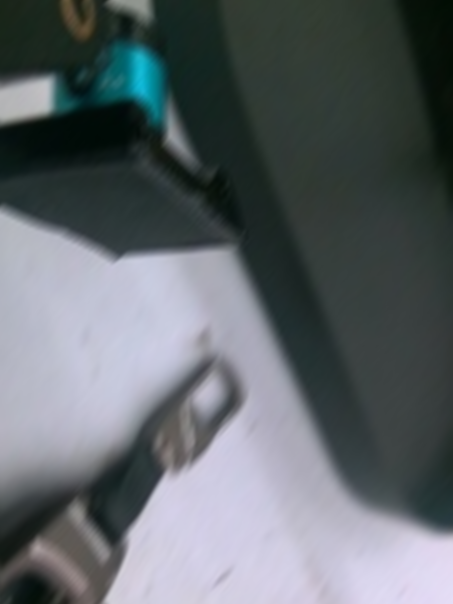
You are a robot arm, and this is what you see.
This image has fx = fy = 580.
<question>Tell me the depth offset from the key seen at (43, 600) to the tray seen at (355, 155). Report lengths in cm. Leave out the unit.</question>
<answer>10.8</answer>
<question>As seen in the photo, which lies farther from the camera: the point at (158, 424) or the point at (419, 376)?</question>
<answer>point at (419, 376)</answer>
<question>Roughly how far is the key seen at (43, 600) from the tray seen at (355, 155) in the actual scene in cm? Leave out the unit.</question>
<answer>20.2</answer>
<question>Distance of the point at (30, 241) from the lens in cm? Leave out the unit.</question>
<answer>15.9</answer>
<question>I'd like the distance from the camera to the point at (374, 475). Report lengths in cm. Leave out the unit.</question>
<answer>22.5</answer>
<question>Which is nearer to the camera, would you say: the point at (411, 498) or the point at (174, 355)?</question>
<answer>point at (174, 355)</answer>
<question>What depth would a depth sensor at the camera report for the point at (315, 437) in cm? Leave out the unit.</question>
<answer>23.6</answer>
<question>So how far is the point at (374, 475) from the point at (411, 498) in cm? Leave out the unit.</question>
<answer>6.5</answer>
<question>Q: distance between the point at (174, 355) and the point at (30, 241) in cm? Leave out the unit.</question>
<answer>5.8</answer>
